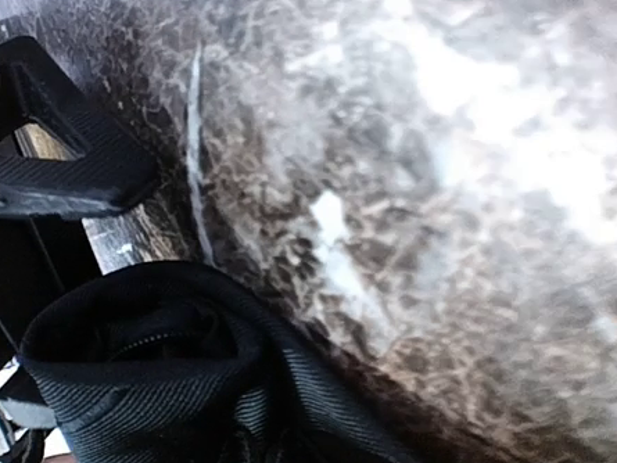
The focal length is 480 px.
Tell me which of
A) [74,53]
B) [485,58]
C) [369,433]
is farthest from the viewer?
[74,53]

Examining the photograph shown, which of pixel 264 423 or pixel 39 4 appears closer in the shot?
pixel 264 423

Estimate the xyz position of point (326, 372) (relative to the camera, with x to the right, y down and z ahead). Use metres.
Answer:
(0.003, 0.021, 0.070)

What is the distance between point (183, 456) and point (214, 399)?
2.0 centimetres

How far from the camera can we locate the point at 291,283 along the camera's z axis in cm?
7.2

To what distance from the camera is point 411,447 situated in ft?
0.21

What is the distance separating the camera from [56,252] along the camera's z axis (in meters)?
0.15

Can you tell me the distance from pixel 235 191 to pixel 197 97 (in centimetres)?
1.6

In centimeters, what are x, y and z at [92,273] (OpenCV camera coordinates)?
(-8.1, 1.7, 16.5)

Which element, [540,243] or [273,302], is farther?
[273,302]

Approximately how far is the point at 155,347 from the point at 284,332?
0.03m

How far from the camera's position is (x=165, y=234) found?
11.3cm

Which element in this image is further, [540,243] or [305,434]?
[305,434]

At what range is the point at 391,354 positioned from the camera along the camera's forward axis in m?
0.06

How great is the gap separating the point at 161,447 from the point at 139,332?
2.2cm

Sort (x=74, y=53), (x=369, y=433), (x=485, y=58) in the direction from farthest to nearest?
(x=74, y=53)
(x=369, y=433)
(x=485, y=58)

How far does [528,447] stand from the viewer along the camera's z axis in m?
0.05

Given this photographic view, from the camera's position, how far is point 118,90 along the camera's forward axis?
0.10m

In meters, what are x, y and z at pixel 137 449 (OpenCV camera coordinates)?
(-0.031, 0.041, 0.079)

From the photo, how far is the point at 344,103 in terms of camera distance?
0.05 meters

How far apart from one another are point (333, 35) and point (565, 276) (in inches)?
1.21

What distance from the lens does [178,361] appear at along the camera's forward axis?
7.4cm

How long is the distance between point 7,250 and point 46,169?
7.4 centimetres
